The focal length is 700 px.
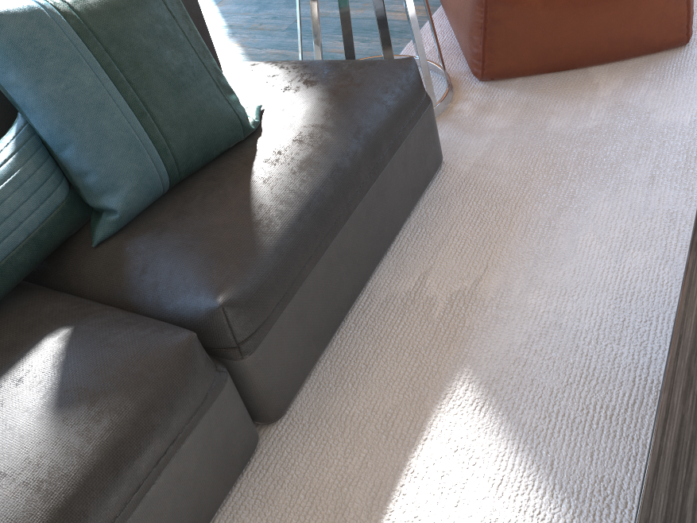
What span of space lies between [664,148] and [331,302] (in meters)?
1.10

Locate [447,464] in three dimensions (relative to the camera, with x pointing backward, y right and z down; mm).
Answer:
(-1351, 191, 390)

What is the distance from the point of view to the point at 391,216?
1833 mm

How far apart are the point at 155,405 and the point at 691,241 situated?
0.99 m

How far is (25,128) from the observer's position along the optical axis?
55.6 inches

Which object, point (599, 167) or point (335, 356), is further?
point (599, 167)

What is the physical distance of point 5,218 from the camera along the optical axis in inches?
51.8

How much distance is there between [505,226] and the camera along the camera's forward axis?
185cm

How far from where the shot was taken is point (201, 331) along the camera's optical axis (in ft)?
4.35

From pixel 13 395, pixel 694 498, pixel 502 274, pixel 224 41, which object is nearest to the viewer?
pixel 694 498

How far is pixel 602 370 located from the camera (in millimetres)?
1452

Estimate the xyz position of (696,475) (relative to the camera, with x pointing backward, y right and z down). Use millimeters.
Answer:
(-934, 465, 286)

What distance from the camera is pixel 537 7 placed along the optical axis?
2274mm

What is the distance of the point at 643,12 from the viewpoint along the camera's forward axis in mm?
2301

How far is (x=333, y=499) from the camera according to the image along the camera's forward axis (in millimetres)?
1341

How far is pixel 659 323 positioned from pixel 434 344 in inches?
19.3

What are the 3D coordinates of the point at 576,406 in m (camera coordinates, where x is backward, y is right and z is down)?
(-1.40, 0.46, 0.29)

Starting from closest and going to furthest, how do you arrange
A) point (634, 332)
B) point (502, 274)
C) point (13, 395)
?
point (13, 395) → point (634, 332) → point (502, 274)

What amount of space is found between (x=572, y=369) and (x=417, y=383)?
33 cm

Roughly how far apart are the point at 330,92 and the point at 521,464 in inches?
39.1

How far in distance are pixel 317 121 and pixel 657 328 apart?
2.95 ft

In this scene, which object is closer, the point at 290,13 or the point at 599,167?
the point at 599,167

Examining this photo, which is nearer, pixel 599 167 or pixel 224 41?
pixel 599 167
